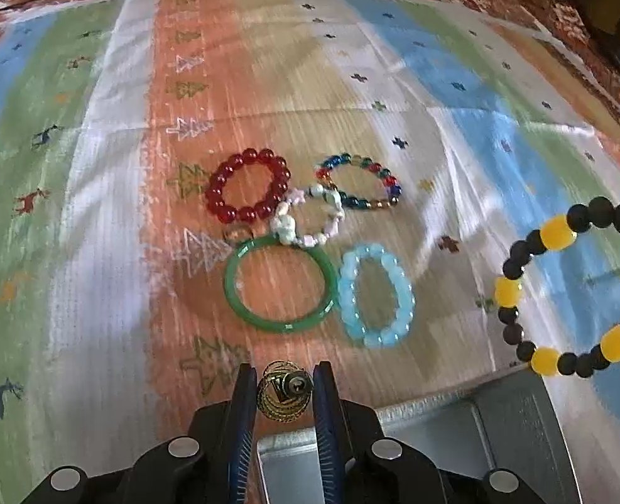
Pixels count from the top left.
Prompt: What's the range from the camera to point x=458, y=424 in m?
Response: 0.206

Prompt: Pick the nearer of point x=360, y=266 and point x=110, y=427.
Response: point x=110, y=427

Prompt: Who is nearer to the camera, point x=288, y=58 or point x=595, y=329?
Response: point x=595, y=329

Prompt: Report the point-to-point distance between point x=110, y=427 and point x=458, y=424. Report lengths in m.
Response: 0.204

